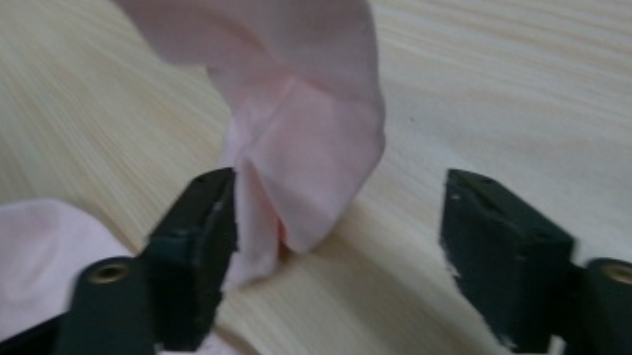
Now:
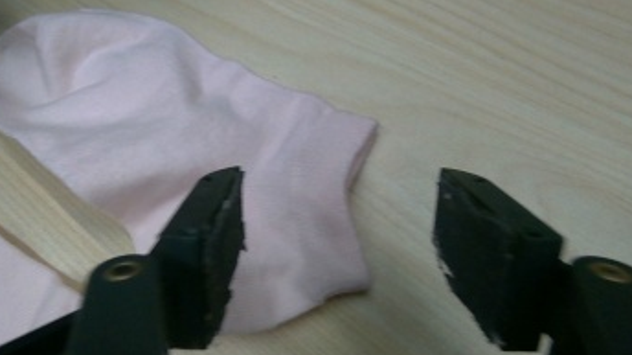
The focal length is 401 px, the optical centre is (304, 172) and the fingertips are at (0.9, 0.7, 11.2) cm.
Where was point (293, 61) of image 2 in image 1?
[430, 101]
